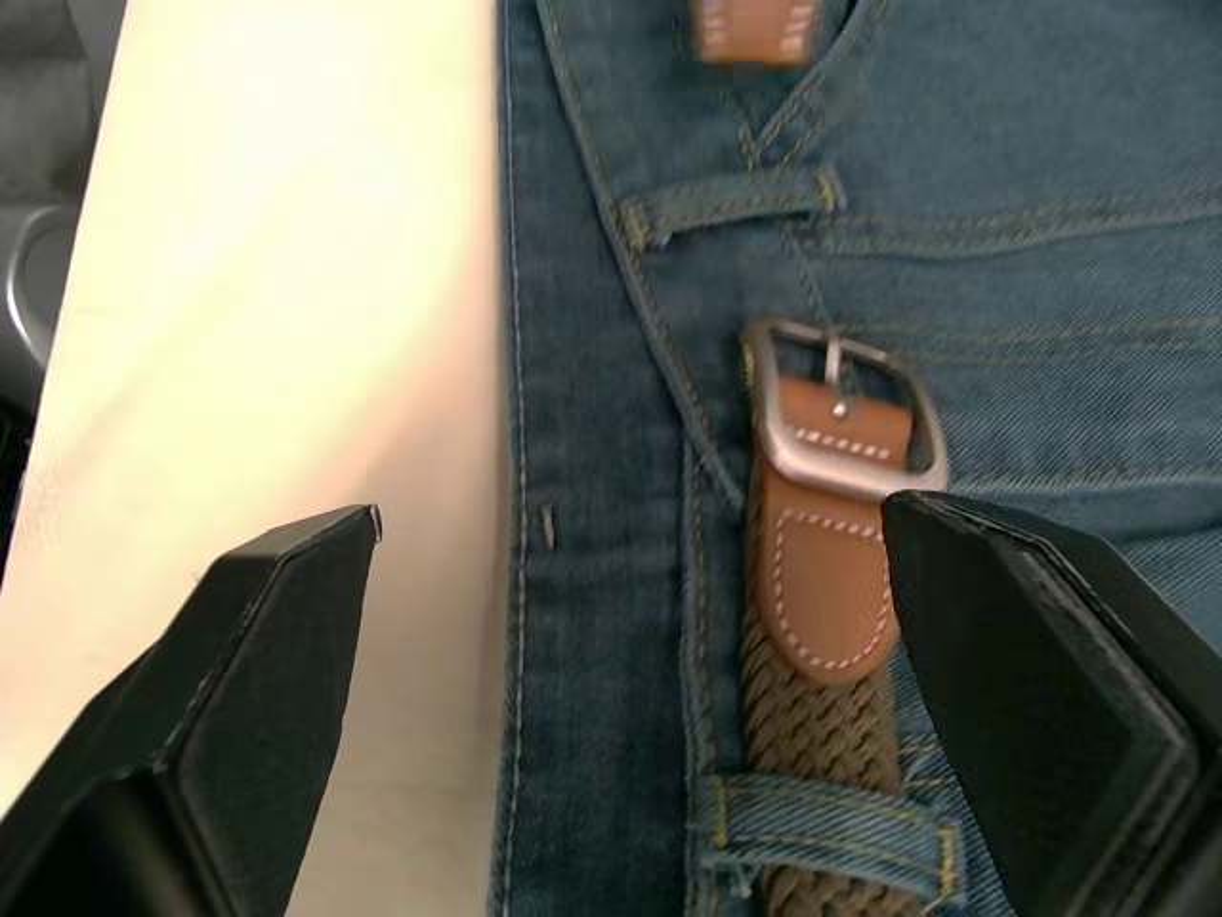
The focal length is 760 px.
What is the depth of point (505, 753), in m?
0.13
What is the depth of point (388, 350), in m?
0.16
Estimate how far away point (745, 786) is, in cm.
11.6
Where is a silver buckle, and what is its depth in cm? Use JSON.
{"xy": [808, 467], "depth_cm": 13.4}
